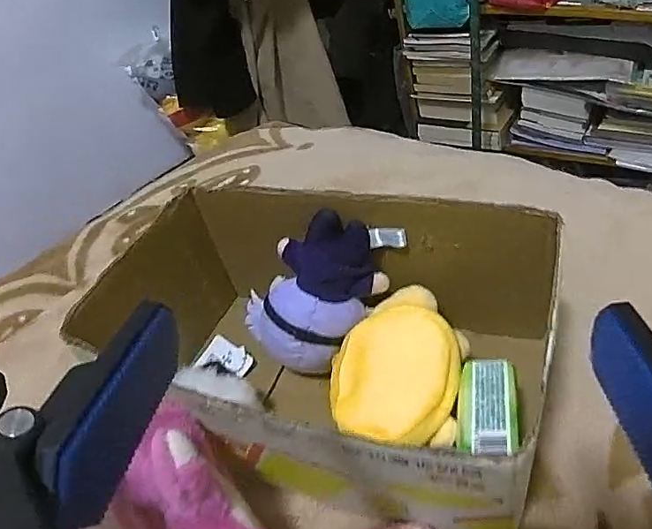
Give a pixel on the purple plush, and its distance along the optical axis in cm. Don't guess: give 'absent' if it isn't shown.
(309, 313), 33 centimetres
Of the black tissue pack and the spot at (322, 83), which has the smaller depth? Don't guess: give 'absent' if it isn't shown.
absent
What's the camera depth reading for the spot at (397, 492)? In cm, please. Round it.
23 centimetres
